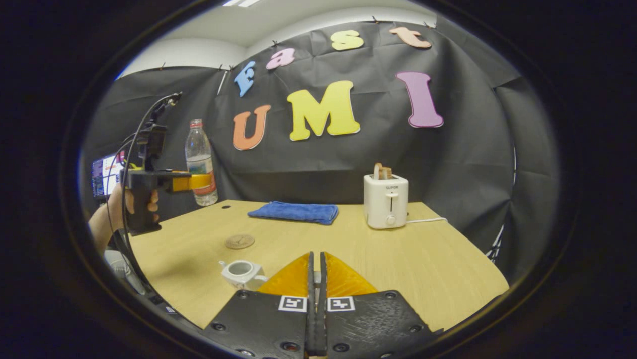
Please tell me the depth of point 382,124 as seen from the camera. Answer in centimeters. 56.1 cm
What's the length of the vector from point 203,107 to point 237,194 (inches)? 33.3 in
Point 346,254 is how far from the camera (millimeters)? 327 mm
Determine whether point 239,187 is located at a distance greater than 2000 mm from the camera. Nope
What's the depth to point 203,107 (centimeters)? 89.8 cm
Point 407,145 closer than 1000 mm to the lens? Yep
